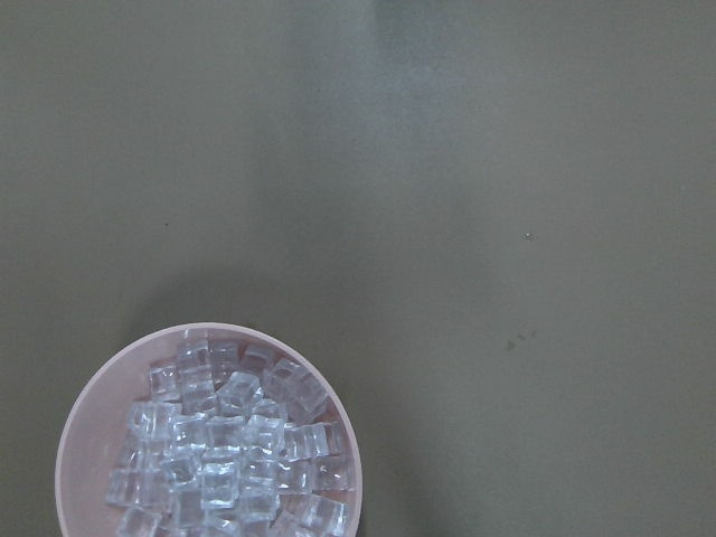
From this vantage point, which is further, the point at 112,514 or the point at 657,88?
the point at 657,88

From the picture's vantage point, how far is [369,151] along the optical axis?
43.5cm

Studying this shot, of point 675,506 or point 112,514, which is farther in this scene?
point 675,506

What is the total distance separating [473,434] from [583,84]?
11.70 inches

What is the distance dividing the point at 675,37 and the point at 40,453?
63.1 centimetres

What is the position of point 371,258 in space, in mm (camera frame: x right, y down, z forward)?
(10, -6, 425)

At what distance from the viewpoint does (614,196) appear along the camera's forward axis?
0.413 metres

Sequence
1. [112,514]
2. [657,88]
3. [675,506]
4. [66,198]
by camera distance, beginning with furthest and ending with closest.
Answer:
[66,198] → [657,88] → [675,506] → [112,514]

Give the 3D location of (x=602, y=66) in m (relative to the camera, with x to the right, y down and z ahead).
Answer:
(0.200, -0.165, 0.425)

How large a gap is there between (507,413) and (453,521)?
3.66 inches

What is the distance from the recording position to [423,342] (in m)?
0.415

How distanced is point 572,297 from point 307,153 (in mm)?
246

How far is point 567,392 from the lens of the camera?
401 millimetres

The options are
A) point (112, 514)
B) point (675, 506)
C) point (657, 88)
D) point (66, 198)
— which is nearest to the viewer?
point (112, 514)

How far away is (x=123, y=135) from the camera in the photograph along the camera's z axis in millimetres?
457

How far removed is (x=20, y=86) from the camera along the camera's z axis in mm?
471

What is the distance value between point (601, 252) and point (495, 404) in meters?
0.147

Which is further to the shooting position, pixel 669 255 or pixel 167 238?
pixel 167 238

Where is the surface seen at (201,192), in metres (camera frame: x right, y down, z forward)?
(-0.135, -0.064, 0.445)

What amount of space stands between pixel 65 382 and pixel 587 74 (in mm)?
508

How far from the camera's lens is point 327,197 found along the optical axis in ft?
1.424

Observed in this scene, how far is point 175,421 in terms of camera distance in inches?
14.34

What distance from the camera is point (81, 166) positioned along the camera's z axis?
18.02 inches
